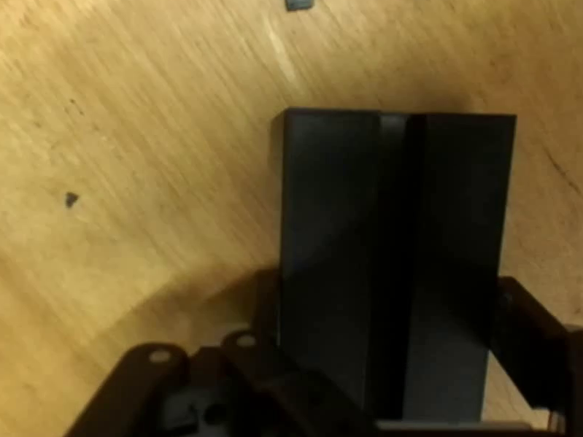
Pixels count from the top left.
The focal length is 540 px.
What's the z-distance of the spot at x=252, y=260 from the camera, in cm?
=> 16 centimeters.
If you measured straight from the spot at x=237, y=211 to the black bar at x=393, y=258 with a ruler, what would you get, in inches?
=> 2 inches.
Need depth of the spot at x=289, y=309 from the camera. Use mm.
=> 156 millimeters.
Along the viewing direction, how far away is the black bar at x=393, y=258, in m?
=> 0.16 meters.
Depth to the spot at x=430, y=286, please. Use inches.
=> 6 inches.
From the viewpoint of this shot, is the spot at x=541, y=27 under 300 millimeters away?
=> Yes.
